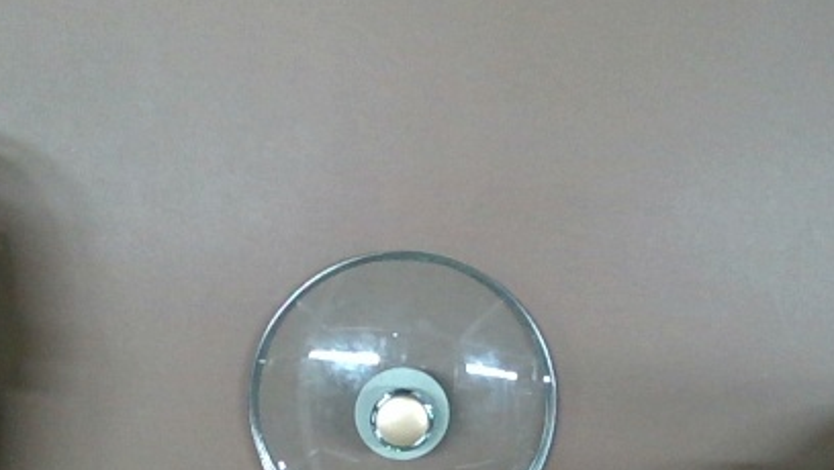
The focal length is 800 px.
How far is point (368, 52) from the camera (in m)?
0.594
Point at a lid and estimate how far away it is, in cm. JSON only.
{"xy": [401, 383], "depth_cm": 58.4}
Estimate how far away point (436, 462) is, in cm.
62.7
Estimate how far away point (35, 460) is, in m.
0.641
